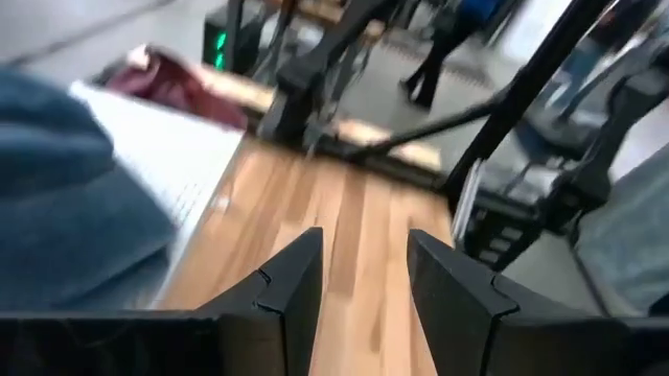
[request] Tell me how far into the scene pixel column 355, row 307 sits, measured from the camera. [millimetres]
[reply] 479
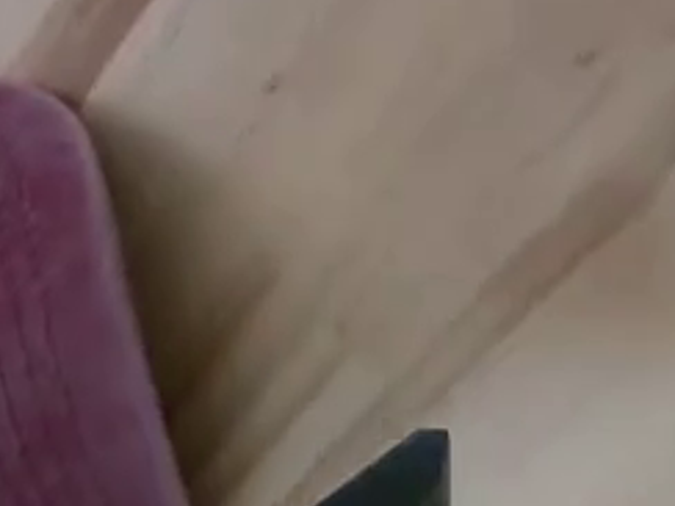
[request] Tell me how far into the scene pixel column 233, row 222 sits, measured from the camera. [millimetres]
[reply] 195
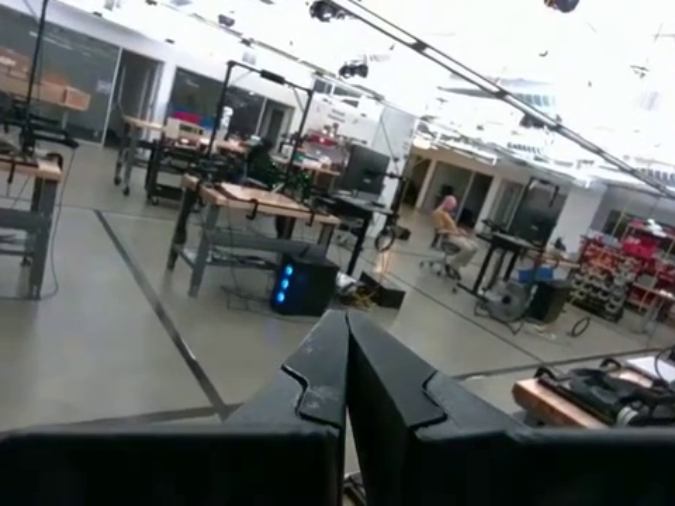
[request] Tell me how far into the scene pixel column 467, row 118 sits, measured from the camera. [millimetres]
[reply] 5107
